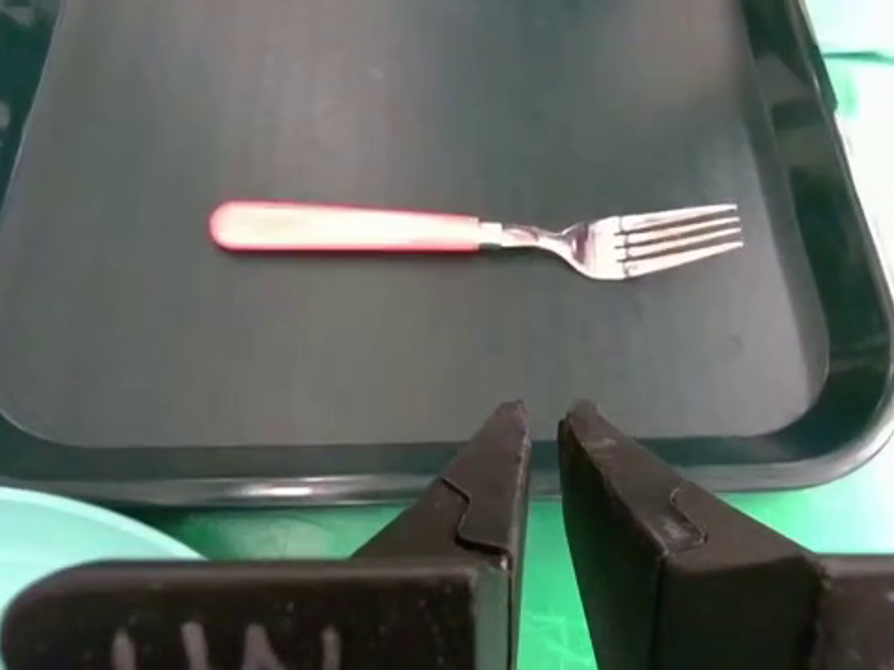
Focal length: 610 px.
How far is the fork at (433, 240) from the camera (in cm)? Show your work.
Physical span ~ 21.1 cm
Edges: (213, 240), (743, 242)
Span in the image = sqrt((743 - 213)**2 + (242 - 240)**2) = 530 px
Depth = focal length * physical span / span in the image = 610 * 21.1 / 530 = 24.3 cm
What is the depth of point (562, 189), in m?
0.254
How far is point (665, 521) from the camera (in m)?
0.068
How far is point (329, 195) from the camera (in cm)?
23.7
